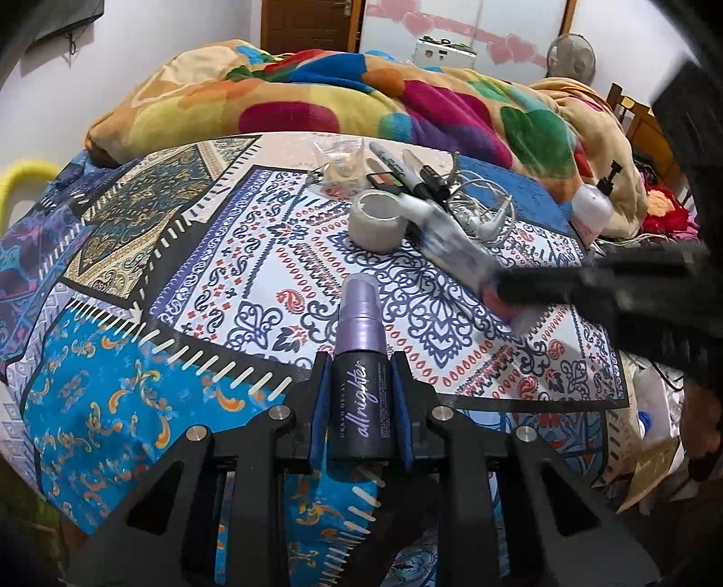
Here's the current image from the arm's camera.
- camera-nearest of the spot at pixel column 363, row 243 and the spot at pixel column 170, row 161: the spot at pixel column 363, row 243
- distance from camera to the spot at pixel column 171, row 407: 10.4 cm
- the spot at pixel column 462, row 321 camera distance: 15.2 cm
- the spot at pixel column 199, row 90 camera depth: 30.4 cm
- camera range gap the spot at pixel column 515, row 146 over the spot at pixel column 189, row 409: 23.0 cm
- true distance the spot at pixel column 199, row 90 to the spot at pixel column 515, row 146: 51.4 cm
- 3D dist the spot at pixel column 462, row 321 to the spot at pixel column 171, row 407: 16.3 cm
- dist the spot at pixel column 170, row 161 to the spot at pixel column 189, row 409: 29.6 cm
